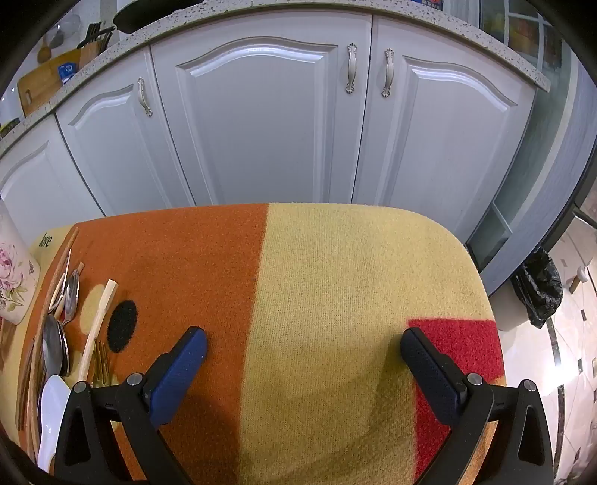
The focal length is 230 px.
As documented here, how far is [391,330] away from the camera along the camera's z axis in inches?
4.34

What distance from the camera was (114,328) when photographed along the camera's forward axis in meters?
0.109

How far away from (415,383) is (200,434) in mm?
107

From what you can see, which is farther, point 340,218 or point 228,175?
point 228,175

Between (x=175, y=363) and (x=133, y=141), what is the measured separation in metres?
0.634

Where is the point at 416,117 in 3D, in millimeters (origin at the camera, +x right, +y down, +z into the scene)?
(244, -310, 366)

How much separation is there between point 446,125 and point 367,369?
53.1 centimetres

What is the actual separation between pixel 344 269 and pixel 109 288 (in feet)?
0.497

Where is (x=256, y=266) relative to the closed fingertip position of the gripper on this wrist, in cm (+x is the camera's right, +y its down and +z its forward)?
(-2.8, -3.6, 0.6)

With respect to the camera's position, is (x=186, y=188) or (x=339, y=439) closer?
(x=339, y=439)

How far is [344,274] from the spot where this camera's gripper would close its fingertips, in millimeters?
40

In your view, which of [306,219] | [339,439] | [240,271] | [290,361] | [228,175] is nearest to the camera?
[339,439]

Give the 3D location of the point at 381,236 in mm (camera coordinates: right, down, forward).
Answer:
(54, -19, 148)

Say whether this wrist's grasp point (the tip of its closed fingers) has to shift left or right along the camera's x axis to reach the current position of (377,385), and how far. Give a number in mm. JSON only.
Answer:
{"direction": "right", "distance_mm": 36}

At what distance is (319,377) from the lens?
98mm

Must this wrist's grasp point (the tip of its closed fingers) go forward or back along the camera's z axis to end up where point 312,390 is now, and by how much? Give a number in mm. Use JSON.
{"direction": "back", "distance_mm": 35}

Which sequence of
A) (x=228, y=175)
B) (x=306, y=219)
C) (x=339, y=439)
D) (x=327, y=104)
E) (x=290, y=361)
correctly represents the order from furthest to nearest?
(x=228, y=175)
(x=327, y=104)
(x=306, y=219)
(x=290, y=361)
(x=339, y=439)

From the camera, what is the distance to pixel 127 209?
62.3cm

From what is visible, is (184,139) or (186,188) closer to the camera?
(184,139)

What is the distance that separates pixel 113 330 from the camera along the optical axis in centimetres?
10.8

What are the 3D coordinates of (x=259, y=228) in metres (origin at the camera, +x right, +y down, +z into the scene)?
(-0.028, -0.025, 0.154)

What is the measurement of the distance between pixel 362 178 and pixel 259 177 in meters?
0.252

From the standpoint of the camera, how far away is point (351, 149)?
45.5 centimetres

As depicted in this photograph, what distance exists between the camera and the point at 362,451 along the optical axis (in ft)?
0.247

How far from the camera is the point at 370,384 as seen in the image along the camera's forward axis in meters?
0.095

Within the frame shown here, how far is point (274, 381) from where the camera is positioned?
97mm

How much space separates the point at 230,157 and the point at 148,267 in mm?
438
